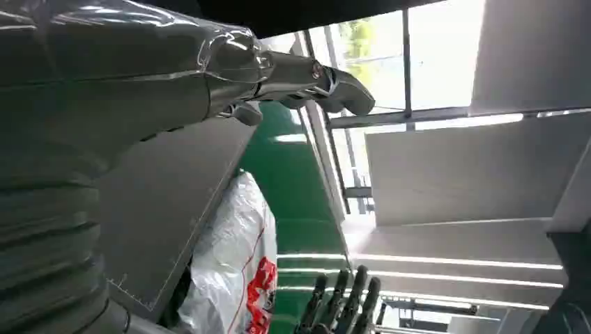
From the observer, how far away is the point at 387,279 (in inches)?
118.69

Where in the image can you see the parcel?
(233, 264)
